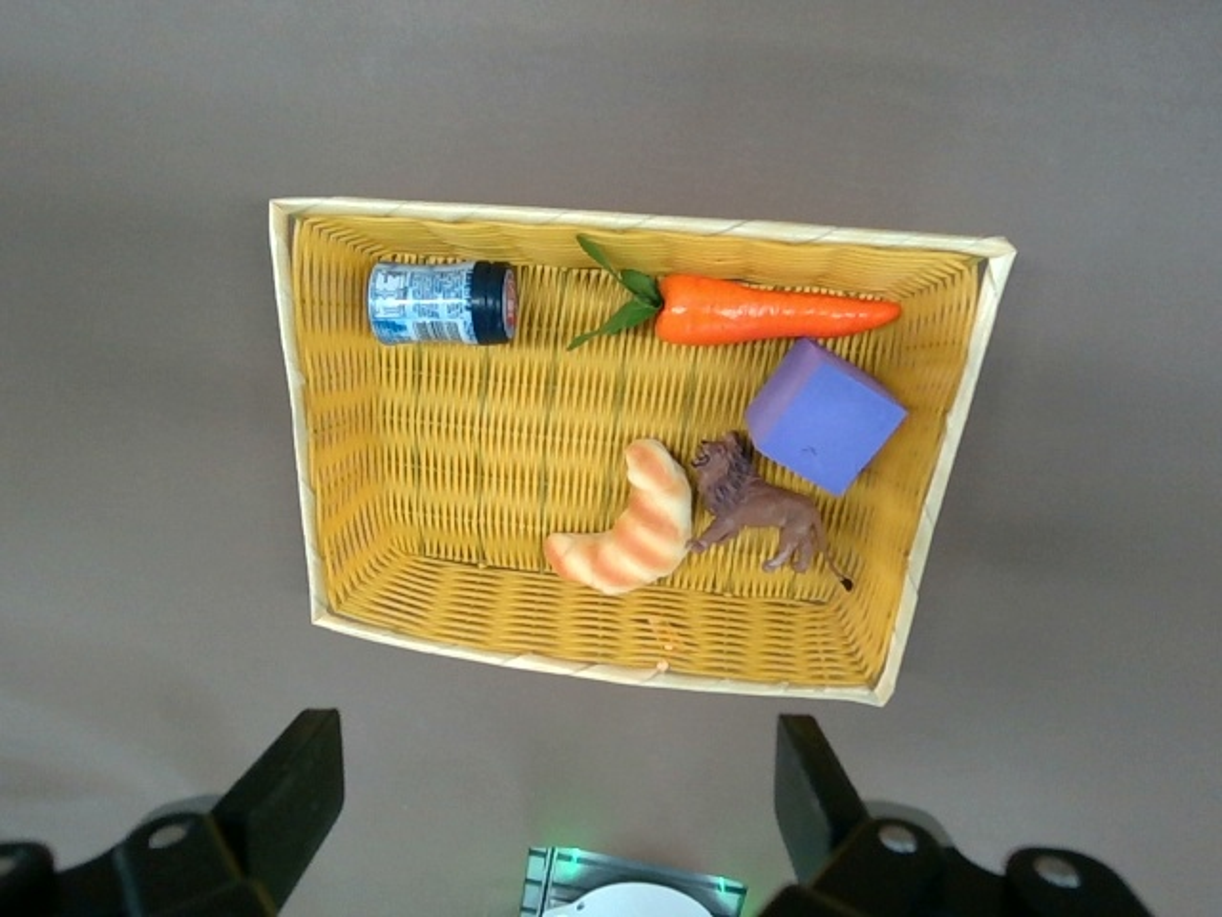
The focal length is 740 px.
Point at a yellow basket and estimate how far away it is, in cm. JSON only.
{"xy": [592, 660], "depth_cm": 49.1}
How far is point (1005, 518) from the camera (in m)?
0.487
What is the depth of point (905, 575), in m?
0.440
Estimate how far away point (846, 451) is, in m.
0.416
